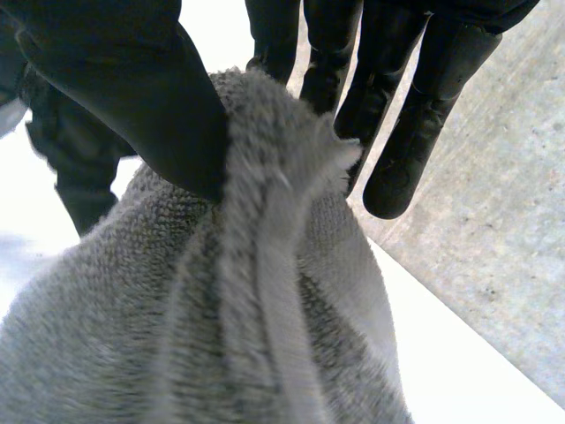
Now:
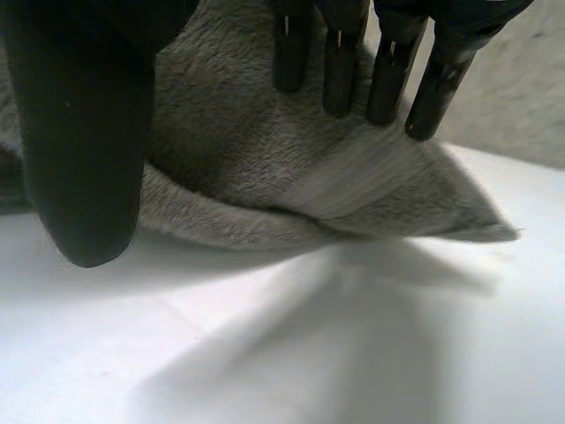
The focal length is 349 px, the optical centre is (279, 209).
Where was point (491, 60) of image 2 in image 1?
[454, 225]
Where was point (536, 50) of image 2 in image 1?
[485, 235]
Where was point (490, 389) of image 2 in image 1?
out of view
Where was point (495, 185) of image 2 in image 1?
[416, 326]
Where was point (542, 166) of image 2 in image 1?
[458, 318]
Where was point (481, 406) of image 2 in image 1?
out of view
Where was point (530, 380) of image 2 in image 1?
out of view
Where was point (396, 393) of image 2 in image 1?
out of view
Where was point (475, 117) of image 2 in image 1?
[428, 258]
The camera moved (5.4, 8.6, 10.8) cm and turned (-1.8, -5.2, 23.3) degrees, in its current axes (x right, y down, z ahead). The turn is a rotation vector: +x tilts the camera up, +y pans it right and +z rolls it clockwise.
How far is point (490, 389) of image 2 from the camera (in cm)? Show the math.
In image 1: out of view, so can't triangulate
Depth by eye: about 15.1 cm
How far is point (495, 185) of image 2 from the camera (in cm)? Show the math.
In image 1: (416, 326)
Lens distortion: small
With the camera's turn undone = (416, 326) rotated by (1.8, 5.2, -23.3) degrees = (487, 247)
Parallax in y = 247 - 185 = 62 px
Pixels from centre = 247 - 209 = 38 px
Depth = (focal length * move down - pixels from centre * move ahead) / parallax = (349 * 8.6 - 38 * 10.8) / 62 = (3001.4 - 410.4) / 62 = 2591 / 62 = 41.8 cm
